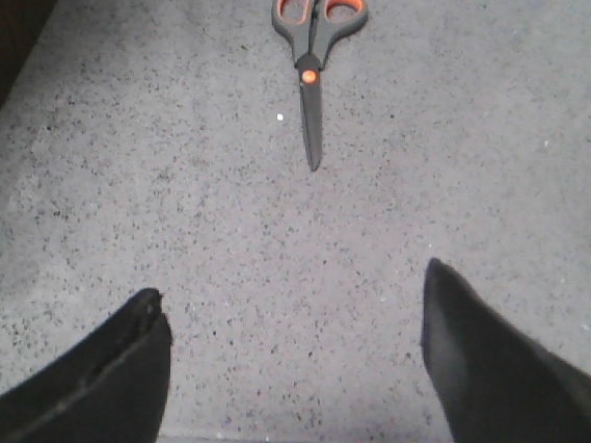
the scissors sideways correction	1.2cm right
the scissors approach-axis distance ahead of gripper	32.7cm
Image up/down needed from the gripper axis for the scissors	up
